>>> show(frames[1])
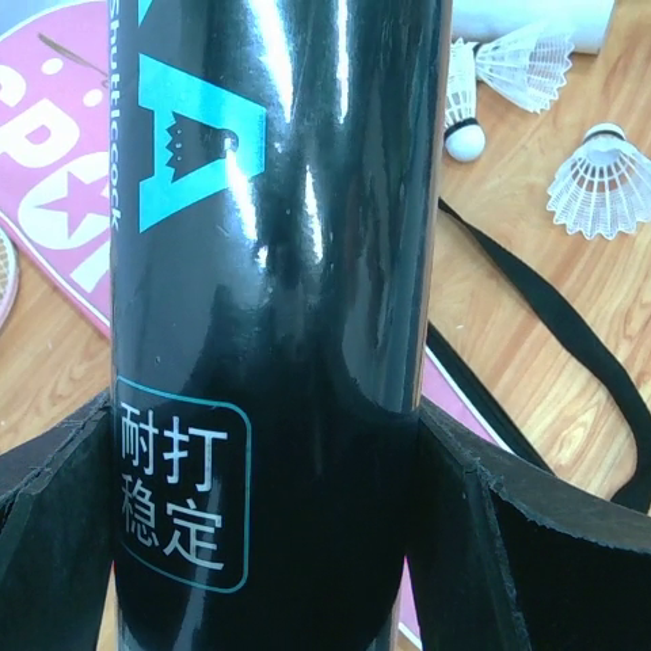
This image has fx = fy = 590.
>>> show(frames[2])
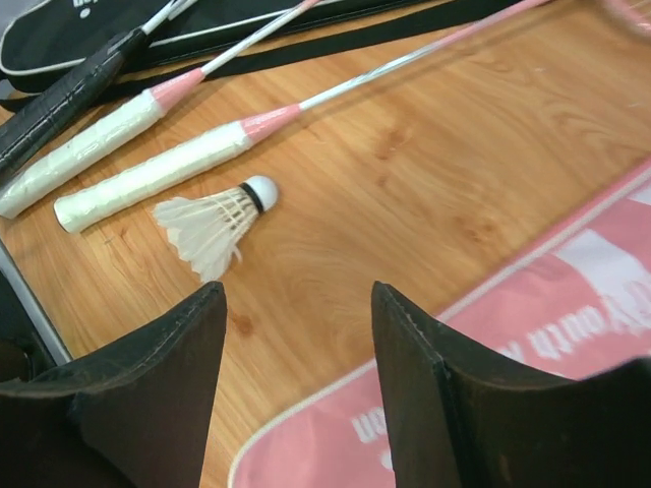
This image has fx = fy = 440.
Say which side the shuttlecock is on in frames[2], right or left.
Left
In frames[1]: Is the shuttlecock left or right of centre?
Right
